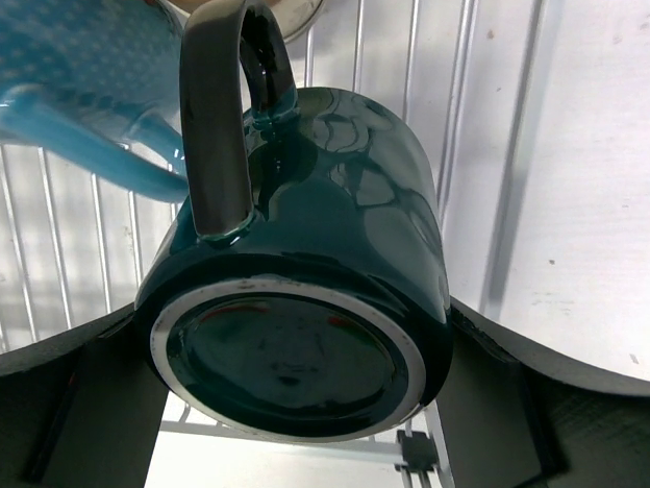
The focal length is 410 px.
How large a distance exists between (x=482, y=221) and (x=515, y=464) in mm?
200

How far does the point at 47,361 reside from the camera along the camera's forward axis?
0.255ft

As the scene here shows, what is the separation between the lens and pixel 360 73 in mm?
236

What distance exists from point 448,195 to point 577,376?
0.636ft

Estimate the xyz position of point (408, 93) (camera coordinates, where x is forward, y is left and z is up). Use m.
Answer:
(0.238, -0.049, 0.088)

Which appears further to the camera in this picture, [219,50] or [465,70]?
[465,70]

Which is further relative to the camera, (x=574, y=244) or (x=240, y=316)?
(x=574, y=244)

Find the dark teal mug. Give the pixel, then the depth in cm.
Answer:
(332,201), 9.2 cm

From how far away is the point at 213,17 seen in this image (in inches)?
3.25

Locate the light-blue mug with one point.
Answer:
[82, 66]

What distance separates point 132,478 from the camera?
0.352 ft

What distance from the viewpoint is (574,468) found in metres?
0.063

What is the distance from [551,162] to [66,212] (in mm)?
315

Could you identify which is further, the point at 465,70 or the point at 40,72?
the point at 465,70

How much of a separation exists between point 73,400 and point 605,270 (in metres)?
0.297

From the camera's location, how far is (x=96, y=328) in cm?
9.9

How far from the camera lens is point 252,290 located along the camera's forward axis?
83 millimetres

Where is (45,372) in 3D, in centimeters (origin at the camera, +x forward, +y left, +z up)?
(7.3, 5.1, -2.4)

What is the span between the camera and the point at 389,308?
84 mm
